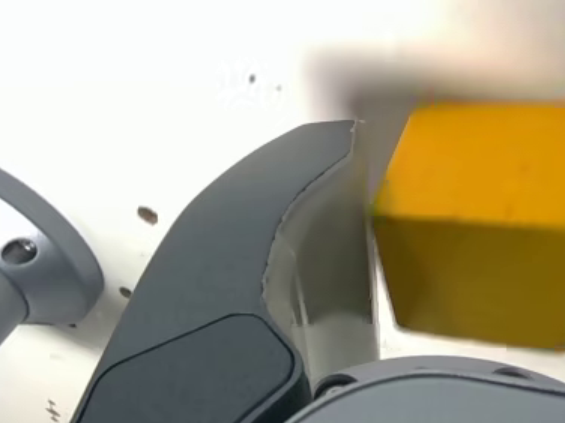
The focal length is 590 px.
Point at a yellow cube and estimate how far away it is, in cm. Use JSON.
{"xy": [477, 201], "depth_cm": 11.3}
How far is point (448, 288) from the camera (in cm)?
12.1
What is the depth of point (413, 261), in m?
0.119
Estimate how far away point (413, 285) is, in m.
0.123
